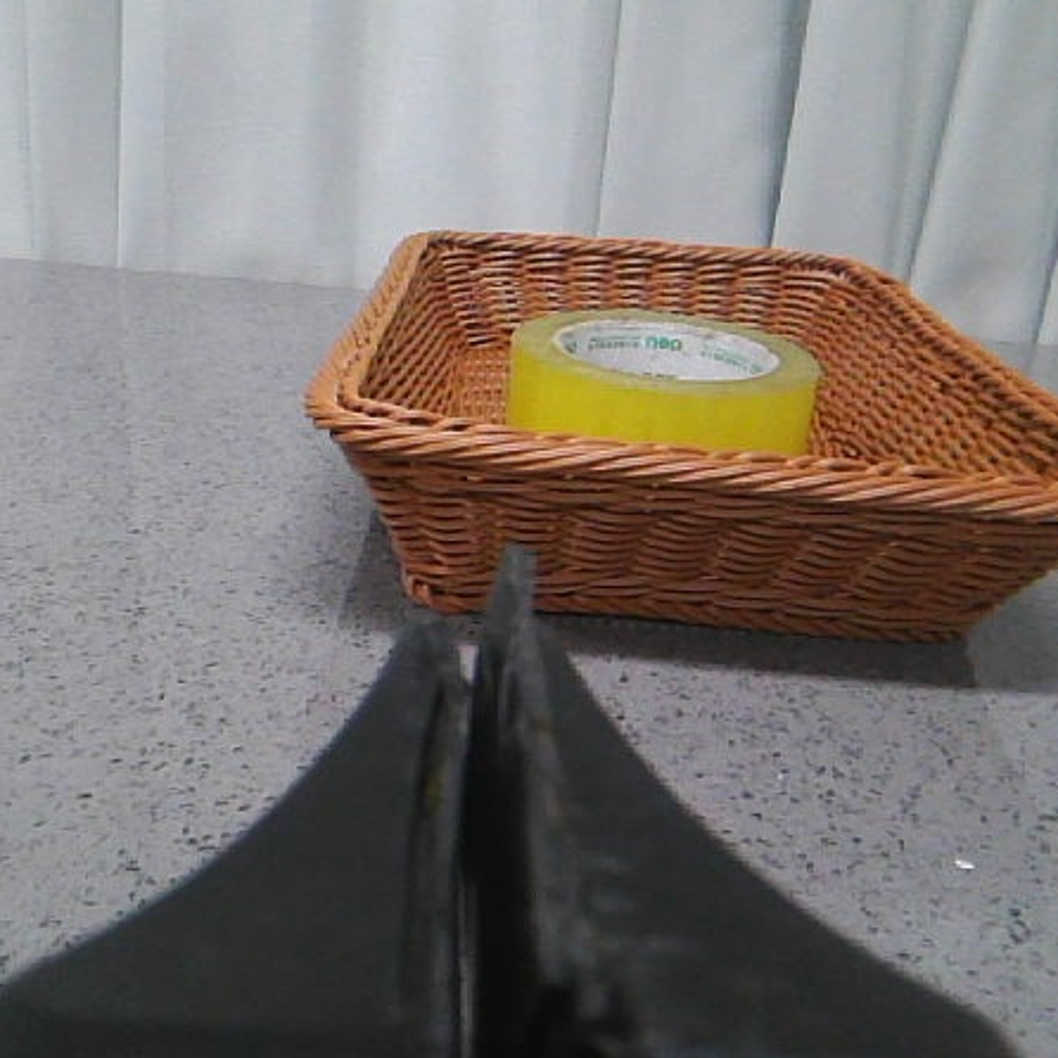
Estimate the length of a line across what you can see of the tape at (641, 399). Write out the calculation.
Real size ≈ 10.4 cm
Opposite edges: (512, 362), (814, 394)
Size in pixels = √((814 - 512)² + (394 - 362)²) = 304 px
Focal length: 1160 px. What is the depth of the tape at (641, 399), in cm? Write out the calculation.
Distance from the camera = focal length × real size / size in pixels = 1160 × 10.4 / 304 = 39.7 cm
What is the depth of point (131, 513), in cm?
41.1
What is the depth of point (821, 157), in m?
0.747
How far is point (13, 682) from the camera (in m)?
0.303
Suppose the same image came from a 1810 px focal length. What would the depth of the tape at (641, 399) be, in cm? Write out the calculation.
Distance from the camera = focal length × real size / size in pixels = 1810 × 10.4 / 304 = 61.9 cm
